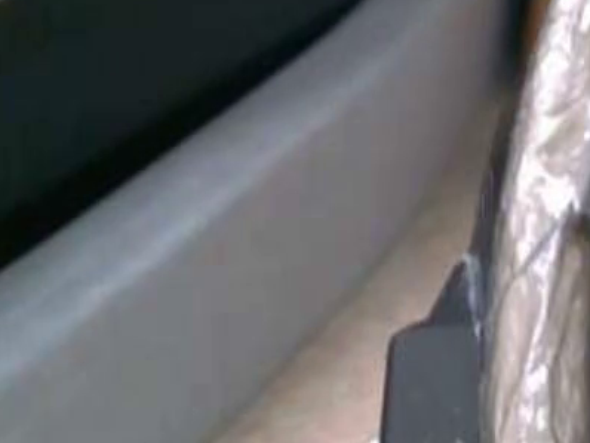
Query: If I'm looking through this camera, how far away is pixel [240, 205]? Give it in meters. Just the number.
Result: 0.53
Query: how far away is pixel [312, 277] from the camera in this shot
Give it in meters. Just the number.
Result: 0.63
Query: Pixel [240, 205] is how far from pixel [315, 209]? Give it in meters. Just the number.
Result: 0.09
Query: How far back from the lens is pixel [252, 68]? Give it in meters. Just the number.
Result: 0.54
Query: Which is the closer of the two, pixel [315, 209] or pixel [162, 175]?
Result: pixel [162, 175]
